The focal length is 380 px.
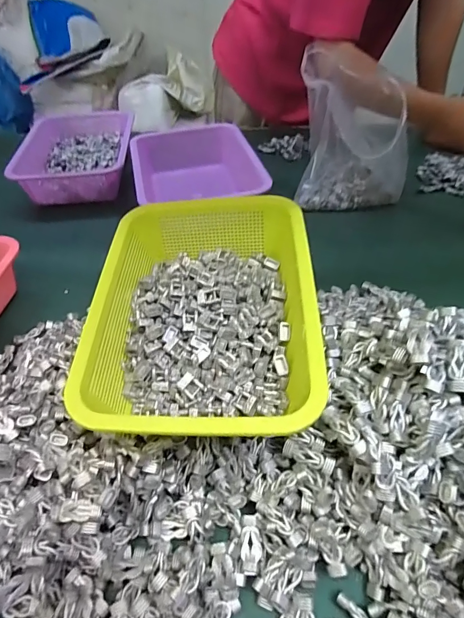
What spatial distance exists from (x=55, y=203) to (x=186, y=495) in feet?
2.097

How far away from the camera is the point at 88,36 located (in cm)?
144.1

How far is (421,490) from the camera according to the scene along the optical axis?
1.030ft

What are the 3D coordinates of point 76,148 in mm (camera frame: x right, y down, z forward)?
(-339, -347, 821)

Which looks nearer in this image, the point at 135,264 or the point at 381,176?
the point at 135,264

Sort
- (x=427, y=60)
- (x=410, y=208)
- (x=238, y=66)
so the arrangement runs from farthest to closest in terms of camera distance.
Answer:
(x=238, y=66) → (x=427, y=60) → (x=410, y=208)

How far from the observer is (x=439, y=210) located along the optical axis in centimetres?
68.4

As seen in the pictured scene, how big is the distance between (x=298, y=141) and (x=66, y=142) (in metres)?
0.525

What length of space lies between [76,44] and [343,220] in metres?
1.340

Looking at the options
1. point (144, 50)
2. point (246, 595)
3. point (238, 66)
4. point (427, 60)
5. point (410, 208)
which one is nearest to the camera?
point (246, 595)

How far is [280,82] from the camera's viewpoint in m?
0.971

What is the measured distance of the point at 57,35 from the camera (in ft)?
4.614

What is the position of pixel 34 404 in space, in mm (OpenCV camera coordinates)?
(-198, 96, 366)

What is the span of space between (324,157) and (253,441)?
563mm

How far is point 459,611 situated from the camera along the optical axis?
0.286 meters

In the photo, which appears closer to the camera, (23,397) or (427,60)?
(23,397)

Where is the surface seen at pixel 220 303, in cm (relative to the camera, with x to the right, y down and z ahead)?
(-1.3, -0.5, 37.4)

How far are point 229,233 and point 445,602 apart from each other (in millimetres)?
382

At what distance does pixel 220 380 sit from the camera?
32.6cm

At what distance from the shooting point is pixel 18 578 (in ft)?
0.991

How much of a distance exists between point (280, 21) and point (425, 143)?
0.427 metres

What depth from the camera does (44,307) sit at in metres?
0.791

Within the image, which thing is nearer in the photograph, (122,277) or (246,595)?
(246,595)
